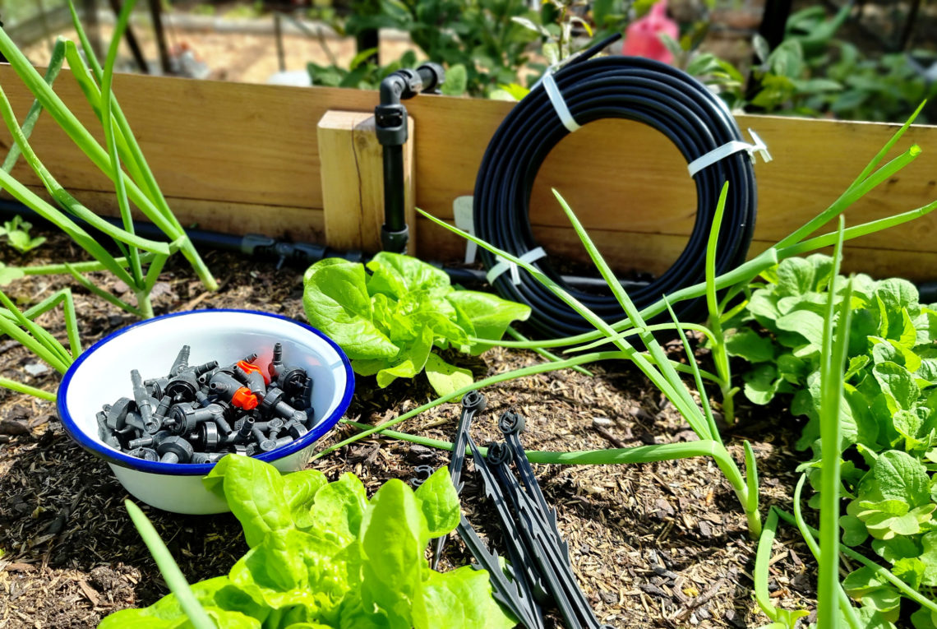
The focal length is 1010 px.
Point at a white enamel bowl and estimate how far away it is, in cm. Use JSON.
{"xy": [206, 347], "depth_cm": 84.2}
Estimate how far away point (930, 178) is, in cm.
98.0
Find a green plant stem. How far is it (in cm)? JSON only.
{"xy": [780, 248], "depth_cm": 82.4}
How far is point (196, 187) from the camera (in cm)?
106.9
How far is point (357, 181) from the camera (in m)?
1.01
